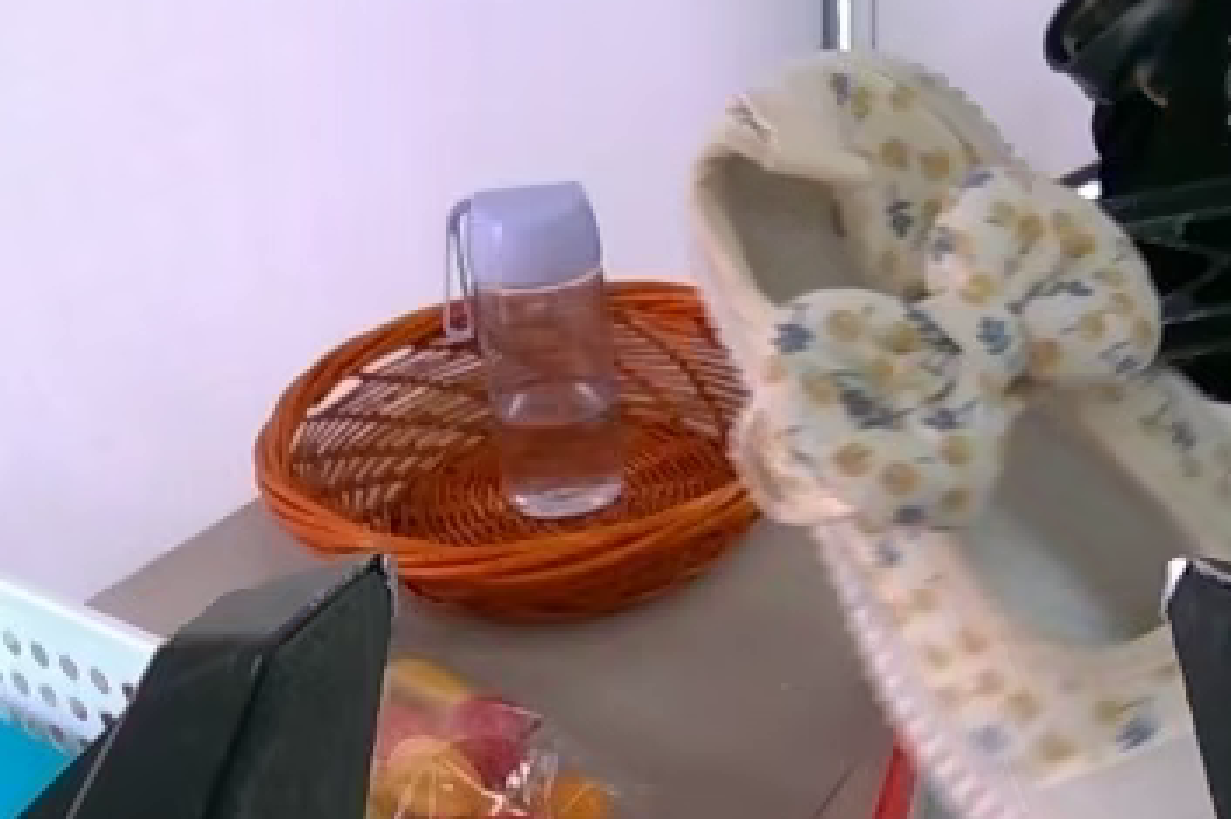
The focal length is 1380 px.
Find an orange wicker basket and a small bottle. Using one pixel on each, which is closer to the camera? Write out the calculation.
Orange wicker basket: pixel (472, 433), depth ≈ 64.8 cm
Small bottle: pixel (542, 332), depth ≈ 55.5 cm
Comparison: 55.5 < 64.8
Answer: small bottle
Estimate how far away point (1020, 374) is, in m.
0.23
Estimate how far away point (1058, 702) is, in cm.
23.7
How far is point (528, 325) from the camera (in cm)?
55.3
